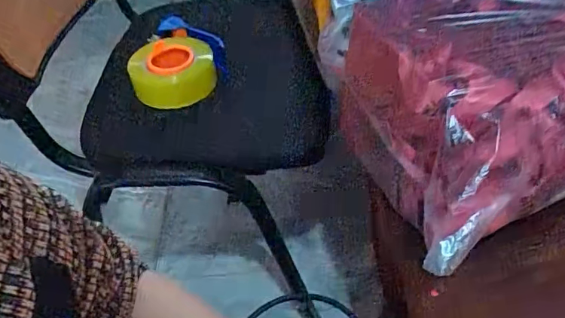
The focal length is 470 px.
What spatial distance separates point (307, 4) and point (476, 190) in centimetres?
70.5

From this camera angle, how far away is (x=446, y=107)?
1.132ft

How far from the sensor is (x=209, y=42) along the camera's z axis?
794 mm

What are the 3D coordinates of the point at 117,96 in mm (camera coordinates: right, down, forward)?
(-291, -109, 821)

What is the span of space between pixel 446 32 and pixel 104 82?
1.975 feet

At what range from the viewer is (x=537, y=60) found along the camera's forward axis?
1.151 ft

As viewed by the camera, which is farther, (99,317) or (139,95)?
(139,95)

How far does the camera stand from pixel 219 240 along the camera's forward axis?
1101mm

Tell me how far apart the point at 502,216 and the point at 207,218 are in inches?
31.77

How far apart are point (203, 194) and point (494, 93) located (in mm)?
801

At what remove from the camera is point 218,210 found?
3.500ft

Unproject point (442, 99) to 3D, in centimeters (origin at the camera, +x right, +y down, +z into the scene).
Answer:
(12.0, -4.5, 34.9)

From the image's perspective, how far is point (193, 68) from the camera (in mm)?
700

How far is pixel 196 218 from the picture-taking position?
1.089 metres

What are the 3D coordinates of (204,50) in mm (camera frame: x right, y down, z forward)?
(-126, -175, 756)

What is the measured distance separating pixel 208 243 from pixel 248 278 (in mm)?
163

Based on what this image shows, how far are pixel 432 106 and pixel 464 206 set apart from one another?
8.2cm

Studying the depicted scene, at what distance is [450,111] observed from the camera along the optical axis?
1.125ft

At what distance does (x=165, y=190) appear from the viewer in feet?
3.538

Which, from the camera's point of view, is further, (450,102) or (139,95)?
(139,95)

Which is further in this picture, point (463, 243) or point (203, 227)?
point (203, 227)

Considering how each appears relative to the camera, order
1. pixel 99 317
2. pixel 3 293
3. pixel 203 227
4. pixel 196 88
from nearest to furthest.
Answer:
pixel 3 293 → pixel 99 317 → pixel 196 88 → pixel 203 227

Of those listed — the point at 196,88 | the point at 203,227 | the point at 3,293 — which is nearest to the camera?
the point at 3,293
